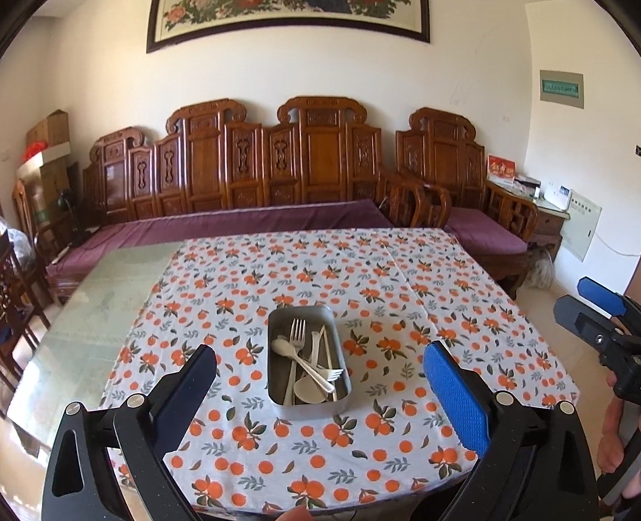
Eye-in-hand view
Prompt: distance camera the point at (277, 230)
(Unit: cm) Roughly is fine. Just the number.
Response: 118

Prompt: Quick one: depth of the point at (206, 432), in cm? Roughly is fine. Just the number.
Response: 31

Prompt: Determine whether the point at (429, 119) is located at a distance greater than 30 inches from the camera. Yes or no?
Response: yes

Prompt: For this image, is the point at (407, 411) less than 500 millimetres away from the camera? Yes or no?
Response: yes

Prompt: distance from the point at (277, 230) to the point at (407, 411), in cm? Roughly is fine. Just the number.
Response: 98

